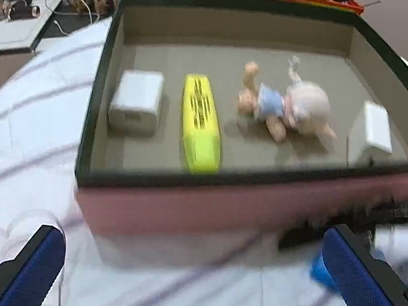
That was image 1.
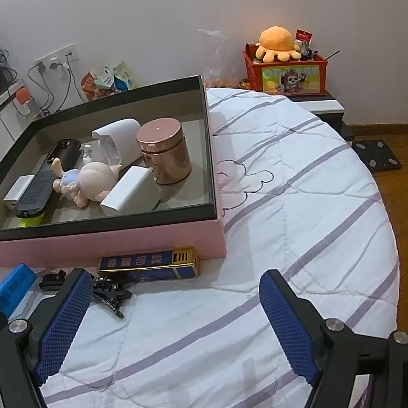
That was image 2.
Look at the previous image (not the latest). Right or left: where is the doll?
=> right
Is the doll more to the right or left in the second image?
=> left
